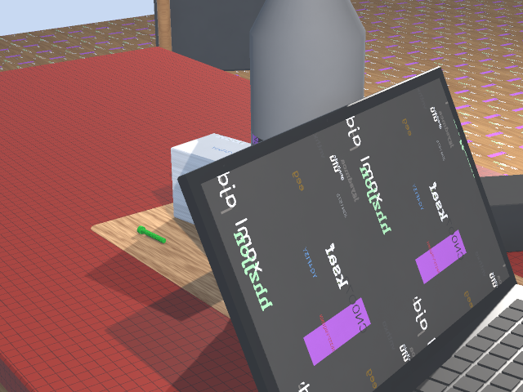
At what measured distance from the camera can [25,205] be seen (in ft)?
3.479

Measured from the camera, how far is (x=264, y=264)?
2.076ft

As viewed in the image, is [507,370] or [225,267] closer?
[225,267]

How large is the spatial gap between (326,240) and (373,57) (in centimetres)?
420.4

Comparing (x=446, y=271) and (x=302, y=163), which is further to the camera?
(x=446, y=271)

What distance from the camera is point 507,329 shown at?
0.777 meters

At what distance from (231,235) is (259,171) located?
0.053m

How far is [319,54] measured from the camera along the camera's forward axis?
724 mm

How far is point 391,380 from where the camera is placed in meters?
0.702

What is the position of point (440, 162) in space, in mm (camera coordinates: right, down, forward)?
(144, -27, 804)

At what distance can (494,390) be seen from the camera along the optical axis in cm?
69.7

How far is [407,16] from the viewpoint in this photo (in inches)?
223.48

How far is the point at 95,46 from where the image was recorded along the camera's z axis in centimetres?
506.5

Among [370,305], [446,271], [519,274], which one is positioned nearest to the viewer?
[370,305]

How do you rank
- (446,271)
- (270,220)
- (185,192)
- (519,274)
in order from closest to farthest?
1. (185,192)
2. (270,220)
3. (446,271)
4. (519,274)

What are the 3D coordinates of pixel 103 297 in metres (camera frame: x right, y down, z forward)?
(-0.136, 0.087, 0.863)

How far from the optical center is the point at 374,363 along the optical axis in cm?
69.2

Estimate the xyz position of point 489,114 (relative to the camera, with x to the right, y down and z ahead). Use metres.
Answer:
(0.889, -0.318, 3.924)

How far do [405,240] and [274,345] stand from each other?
0.169 m

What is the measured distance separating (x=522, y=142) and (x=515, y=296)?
2883 mm

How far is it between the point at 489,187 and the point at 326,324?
35.7cm

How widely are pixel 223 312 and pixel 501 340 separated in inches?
8.90

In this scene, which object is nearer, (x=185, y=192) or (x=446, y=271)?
(x=185, y=192)
